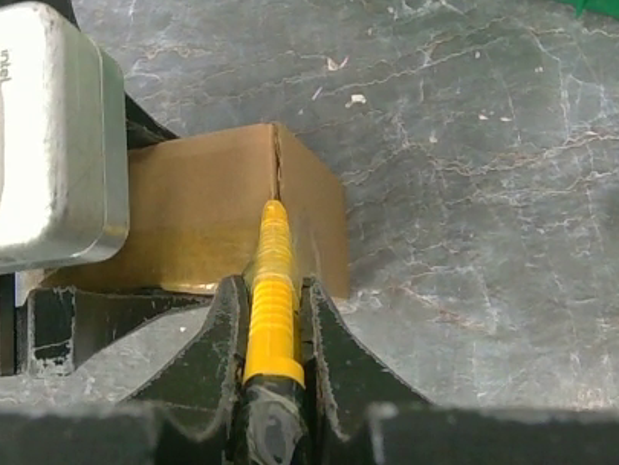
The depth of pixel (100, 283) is 22.5 cm.
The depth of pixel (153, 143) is 23.1 cm.
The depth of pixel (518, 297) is 27.8 cm.
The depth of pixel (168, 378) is 8.8 cm.
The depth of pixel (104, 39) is 37.2 cm.
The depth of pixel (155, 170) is 22.7 cm.
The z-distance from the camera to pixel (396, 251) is 29.7 cm.
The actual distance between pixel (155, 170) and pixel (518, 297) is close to 17.2 cm.
